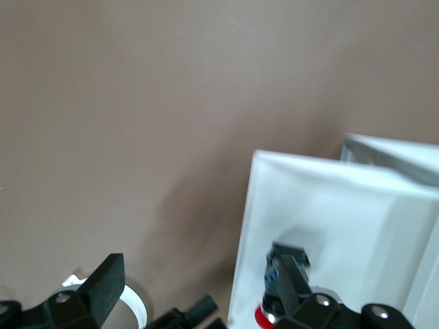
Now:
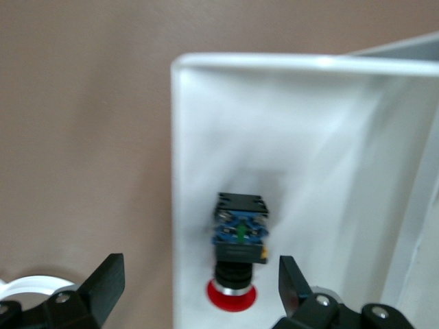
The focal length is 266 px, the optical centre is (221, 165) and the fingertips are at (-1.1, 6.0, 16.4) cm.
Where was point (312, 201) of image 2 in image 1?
[344, 257]
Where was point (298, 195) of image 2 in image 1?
[333, 253]
